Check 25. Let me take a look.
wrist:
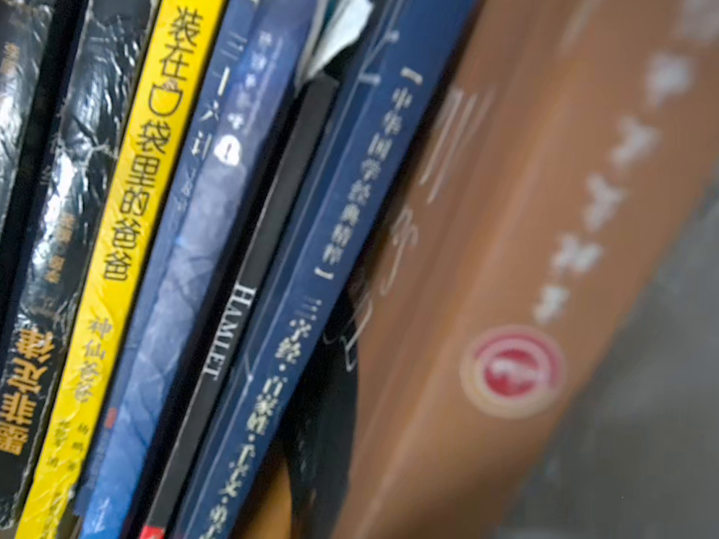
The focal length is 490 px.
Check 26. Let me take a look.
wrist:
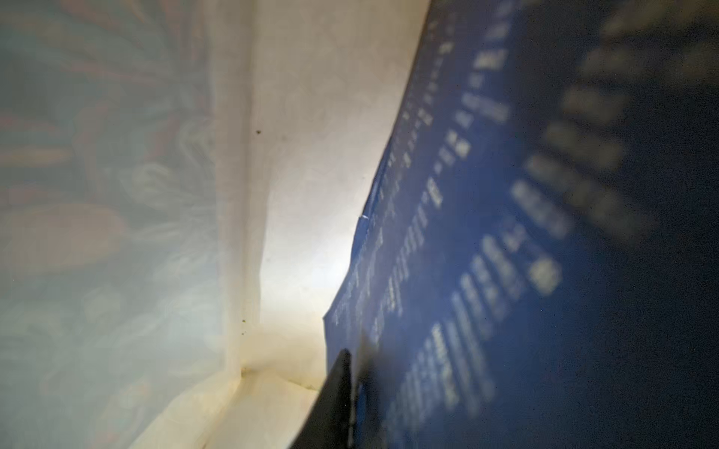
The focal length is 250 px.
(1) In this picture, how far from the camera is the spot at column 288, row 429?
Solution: ~20.4 centimetres
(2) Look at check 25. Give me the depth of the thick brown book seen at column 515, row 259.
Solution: ~5.1 centimetres
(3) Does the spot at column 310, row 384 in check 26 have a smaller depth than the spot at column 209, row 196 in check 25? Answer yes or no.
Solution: No
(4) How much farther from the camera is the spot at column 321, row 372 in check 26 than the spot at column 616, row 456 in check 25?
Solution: 12.4 centimetres
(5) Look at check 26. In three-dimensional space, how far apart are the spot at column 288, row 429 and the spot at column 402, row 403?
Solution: ~19.2 centimetres
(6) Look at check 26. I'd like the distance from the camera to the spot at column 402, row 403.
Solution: ~6.9 centimetres
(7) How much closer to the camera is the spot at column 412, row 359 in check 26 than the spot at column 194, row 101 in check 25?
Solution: 3.2 centimetres
